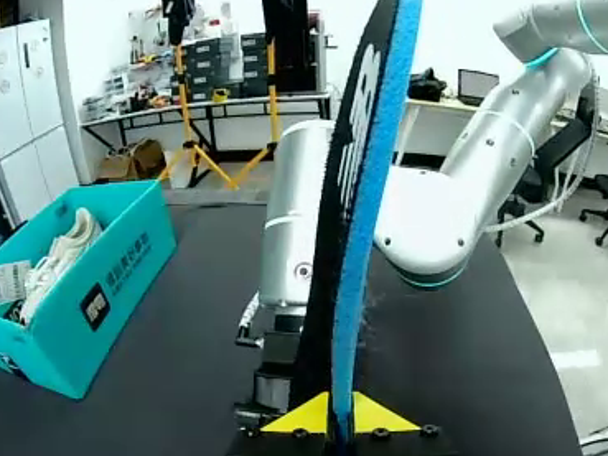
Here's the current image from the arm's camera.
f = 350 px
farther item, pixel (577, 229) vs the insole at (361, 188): pixel (577, 229)
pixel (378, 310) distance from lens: 53.1 cm
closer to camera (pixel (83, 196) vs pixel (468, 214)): pixel (468, 214)
